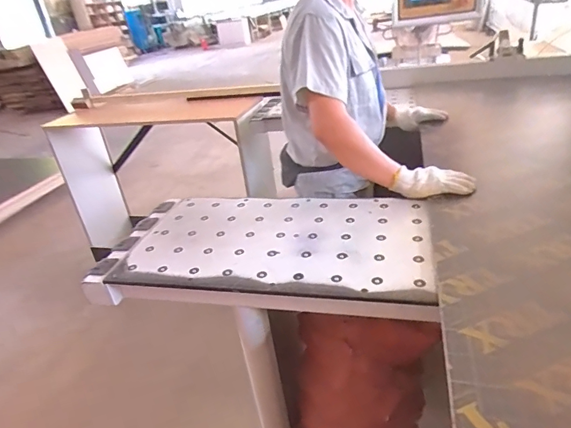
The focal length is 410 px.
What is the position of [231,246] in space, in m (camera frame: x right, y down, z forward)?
(-0.126, 0.076, 0.960)

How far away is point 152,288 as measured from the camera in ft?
2.899

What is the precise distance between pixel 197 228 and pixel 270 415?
64.9 cm

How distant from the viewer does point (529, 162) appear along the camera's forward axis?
1.196 m

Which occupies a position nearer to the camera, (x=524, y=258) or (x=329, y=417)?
(x=524, y=258)

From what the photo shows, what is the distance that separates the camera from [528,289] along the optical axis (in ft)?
2.318

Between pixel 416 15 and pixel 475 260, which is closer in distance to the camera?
pixel 475 260

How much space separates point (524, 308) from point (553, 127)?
111.4 cm

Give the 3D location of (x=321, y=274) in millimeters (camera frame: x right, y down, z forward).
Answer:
(73, 122, 830)

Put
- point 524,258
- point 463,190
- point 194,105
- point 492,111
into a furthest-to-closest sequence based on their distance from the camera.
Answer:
point 194,105
point 492,111
point 463,190
point 524,258

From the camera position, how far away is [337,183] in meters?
1.328

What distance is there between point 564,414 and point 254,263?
0.577 meters

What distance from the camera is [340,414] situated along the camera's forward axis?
104.8cm

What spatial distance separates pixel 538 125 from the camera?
5.087 feet

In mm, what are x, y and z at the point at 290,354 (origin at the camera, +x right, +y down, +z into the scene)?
(13, 388, 1133)

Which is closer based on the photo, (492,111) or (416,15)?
(492,111)

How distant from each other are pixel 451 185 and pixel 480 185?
10.2 centimetres

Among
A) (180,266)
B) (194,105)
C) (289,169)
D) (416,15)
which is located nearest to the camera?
(180,266)

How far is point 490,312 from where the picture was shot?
66.1cm

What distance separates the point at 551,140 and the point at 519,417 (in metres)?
1.152

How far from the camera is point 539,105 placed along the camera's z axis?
177.8 cm

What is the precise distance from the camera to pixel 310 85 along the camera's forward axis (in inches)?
40.93

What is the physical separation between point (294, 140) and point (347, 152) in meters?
0.308
